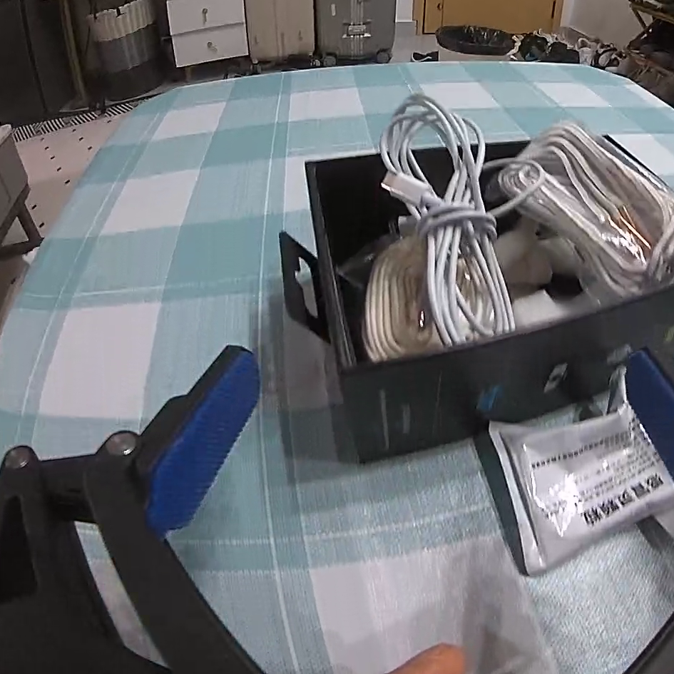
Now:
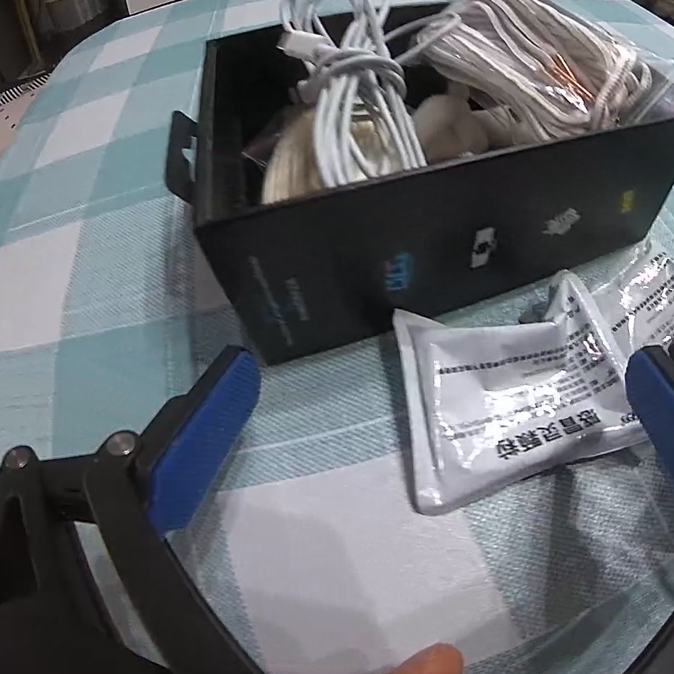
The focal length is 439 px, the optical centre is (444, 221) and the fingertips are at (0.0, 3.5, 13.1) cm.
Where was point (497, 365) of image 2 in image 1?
[576, 454]
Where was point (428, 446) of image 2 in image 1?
[529, 524]
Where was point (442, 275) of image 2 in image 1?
[524, 397]
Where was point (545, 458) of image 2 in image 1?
[621, 519]
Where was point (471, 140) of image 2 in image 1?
[538, 270]
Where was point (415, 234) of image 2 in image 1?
[507, 372]
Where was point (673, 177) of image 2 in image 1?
out of view
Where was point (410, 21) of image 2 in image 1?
[492, 159]
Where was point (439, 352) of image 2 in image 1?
[530, 452]
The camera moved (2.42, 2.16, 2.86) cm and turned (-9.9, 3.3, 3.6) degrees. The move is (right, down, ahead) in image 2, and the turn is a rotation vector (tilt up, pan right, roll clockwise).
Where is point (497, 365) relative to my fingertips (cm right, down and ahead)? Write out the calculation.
Same point in image 1: (576, 454)
Lens distortion: too large to triangulate
Depth ≈ 13.7 cm
Right of the camera ≈ 1.7 cm
Down from the camera ≈ 4.7 cm
From the fingertips = (right, down, depth) - fingertips = (1.7, 4.7, 13.7) - (0.0, 3.5, 13.1) = (1.7, 1.2, 0.6) cm
Would closing now pinch that exact spot? maybe
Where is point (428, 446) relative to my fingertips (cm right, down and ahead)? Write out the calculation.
Same point in image 1: (529, 524)
Lens distortion: too large to triangulate
Depth ≈ 12.1 cm
Right of the camera ≈ -0.5 cm
Down from the camera ≈ 6.9 cm
From the fingertips = (right, down, depth) - fingertips = (-0.5, 6.9, 12.1) - (0.0, 3.5, 13.1) = (-0.5, 3.4, -1.0) cm
Would closing now pinch that exact spot? no
